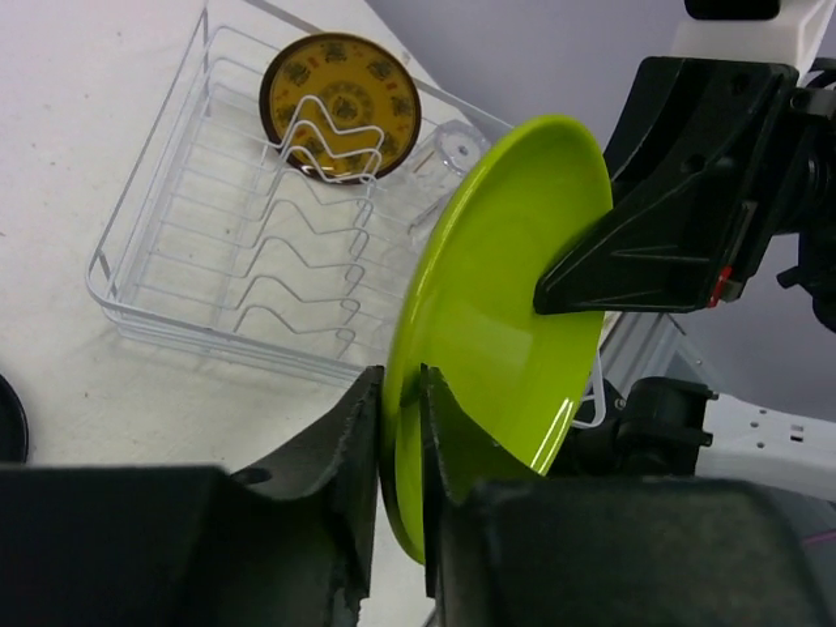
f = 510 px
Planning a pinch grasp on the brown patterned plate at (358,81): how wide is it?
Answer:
roughly 14.3 cm
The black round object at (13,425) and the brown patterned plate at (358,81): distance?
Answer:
roughly 37.3 cm
